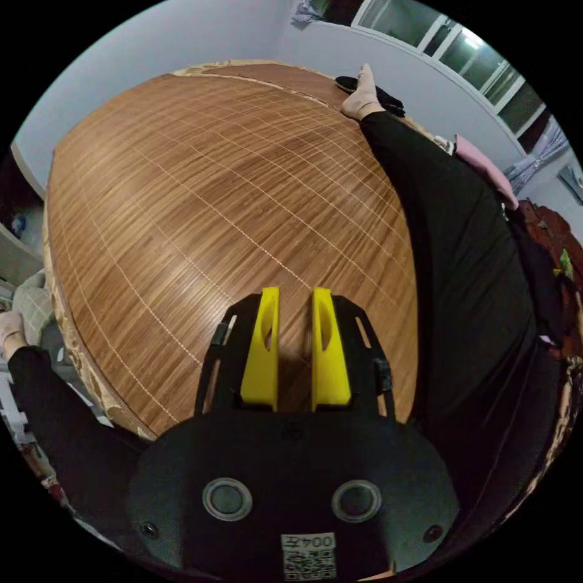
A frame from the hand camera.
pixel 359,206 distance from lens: 279 millimeters
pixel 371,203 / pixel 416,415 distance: 383 millimeters
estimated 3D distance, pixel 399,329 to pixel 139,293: 356 millimeters
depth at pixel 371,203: 289 millimeters
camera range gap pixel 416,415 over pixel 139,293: 37 millimeters
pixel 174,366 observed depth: 160 millimeters
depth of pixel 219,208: 221 millimeters
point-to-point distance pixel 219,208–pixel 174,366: 208 millimeters
